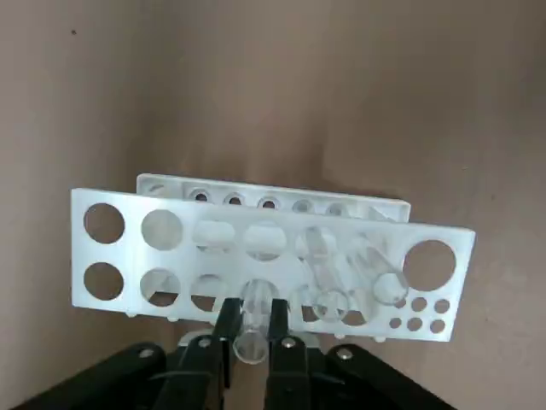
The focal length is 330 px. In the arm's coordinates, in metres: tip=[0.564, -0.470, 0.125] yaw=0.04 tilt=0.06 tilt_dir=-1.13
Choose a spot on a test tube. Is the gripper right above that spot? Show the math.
Test tube: pixel (252, 328)
Going straight down, the gripper lands at: (257, 316)
Gap right in the picture: about 0.000 m
Gap up in the picture: about 0.008 m (measured in the arm's xy plane; from this camera angle, the point appears below the landing spot)
Picture right, in the arm's axes = (cos(yaw), sin(yaw)) = (cos(0.04), sin(0.04)) = (0.999, 0.040)
Picture up, in the arm's axes = (-sin(yaw), cos(yaw)) = (-0.040, 0.999)
Move = gap right * picture right + gap up * picture up = 0.000 * (0.999, 0.040) + 0.008 * (-0.040, 0.999) = (0.000, 0.008) m
Target = tip + move = (0.564, -0.470) + (0.000, 0.008) = (0.564, -0.462) m
Length of the move = sqrt(0.000^2 + 0.008^2) = 0.008 m
Lined up (within 0.02 m)? 0.008 < 0.02, so yes
